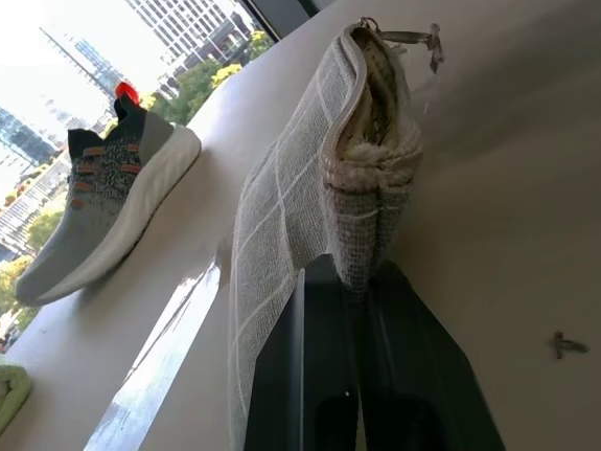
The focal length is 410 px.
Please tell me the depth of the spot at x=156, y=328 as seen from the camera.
Depth: 28.2 centimetres.
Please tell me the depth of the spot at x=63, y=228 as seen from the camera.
Depth: 40.8 centimetres.
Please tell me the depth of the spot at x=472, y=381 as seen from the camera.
Depth: 6.1 centimetres.
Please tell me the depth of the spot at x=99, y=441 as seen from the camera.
Depth: 23.3 centimetres.
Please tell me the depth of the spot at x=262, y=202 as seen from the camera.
Depth: 15.8 centimetres.
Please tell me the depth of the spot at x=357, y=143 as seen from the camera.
Depth: 7.2 centimetres.
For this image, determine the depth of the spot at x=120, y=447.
Depth: 21.6 centimetres.
